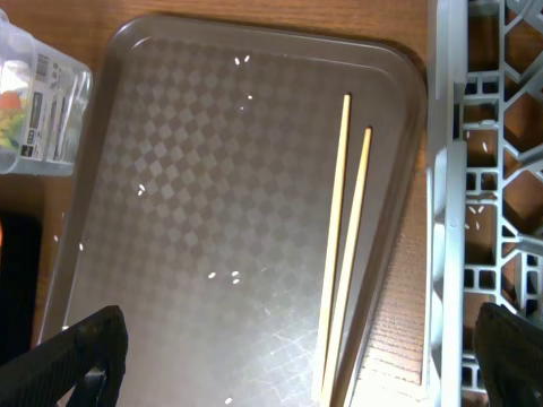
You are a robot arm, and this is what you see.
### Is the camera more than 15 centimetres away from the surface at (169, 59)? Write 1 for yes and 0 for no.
1

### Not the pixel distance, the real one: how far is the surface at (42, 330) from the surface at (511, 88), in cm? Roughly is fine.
My estimate is 47 centimetres.

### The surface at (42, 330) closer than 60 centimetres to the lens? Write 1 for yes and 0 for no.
1

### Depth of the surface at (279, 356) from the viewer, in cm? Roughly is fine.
I'd estimate 30 centimetres.

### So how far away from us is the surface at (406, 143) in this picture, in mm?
268 millimetres, roughly.

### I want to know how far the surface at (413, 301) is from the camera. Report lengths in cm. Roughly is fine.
Depth: 27 centimetres.

